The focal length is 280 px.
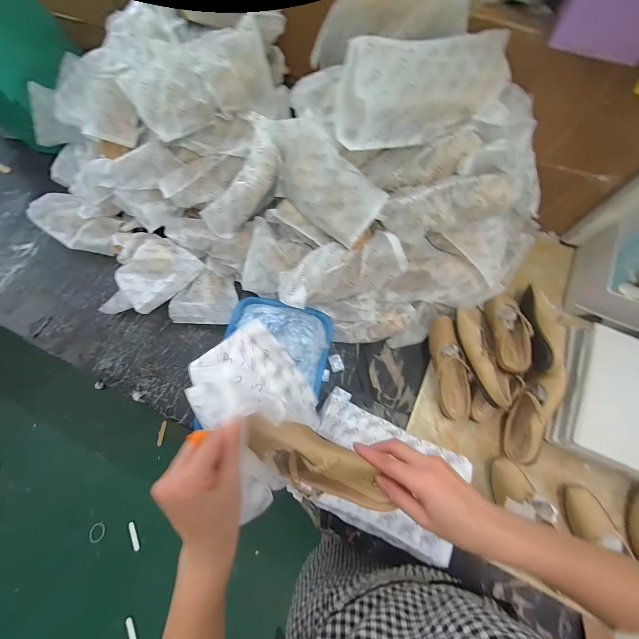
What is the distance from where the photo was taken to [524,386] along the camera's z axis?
60.8cm

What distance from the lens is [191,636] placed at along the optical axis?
236 mm

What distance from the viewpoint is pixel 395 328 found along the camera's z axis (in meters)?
0.692

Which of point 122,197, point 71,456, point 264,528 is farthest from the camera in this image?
point 71,456

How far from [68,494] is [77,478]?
2.71 inches

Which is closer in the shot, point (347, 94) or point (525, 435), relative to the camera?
point (347, 94)

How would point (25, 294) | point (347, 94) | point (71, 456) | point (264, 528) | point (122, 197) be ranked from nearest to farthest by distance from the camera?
point (347, 94), point (122, 197), point (25, 294), point (264, 528), point (71, 456)

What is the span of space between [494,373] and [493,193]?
35.0cm

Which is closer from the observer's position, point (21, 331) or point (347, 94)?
point (347, 94)

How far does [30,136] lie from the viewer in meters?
0.876

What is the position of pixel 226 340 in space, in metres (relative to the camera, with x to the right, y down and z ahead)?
(-0.154, 0.035, 0.467)

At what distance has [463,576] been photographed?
55.2cm

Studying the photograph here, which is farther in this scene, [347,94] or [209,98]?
[209,98]

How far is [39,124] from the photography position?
0.803m

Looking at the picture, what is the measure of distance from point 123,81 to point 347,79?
446 millimetres

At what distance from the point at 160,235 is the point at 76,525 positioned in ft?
4.837

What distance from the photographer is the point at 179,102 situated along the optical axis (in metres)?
0.531

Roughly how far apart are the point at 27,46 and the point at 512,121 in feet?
4.045

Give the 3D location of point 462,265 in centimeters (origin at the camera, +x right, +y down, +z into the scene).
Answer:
(31.2, -11.7, 61.2)

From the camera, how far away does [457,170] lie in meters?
0.506

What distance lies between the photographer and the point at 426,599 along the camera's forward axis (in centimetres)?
31.1

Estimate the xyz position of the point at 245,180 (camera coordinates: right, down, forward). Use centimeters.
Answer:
(-15.0, -28.4, 57.4)

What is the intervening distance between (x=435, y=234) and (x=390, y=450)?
46.0 centimetres
